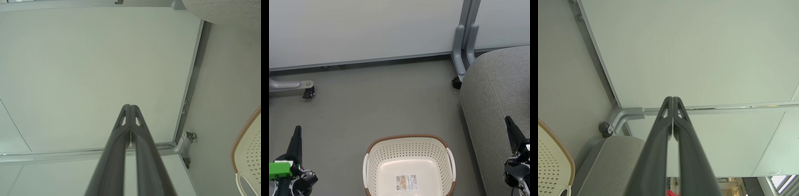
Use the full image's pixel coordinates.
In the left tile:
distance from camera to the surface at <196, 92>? 0.873 meters
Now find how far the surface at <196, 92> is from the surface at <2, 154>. 1.565 meters
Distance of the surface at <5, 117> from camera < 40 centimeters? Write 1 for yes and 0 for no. 0
